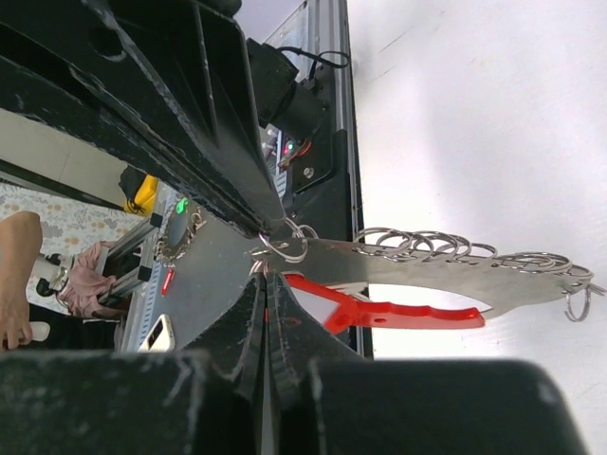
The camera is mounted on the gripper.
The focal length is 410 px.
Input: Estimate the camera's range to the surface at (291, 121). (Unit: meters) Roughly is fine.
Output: About 0.53 meters
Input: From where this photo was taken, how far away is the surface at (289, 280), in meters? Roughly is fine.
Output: About 0.17 meters
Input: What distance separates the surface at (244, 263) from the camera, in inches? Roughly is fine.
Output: About 22 inches
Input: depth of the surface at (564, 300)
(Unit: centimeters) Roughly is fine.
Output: About 27 centimeters
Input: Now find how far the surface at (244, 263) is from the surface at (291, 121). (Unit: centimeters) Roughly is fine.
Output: About 20 centimeters
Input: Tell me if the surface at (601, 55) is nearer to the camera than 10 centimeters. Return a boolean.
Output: False
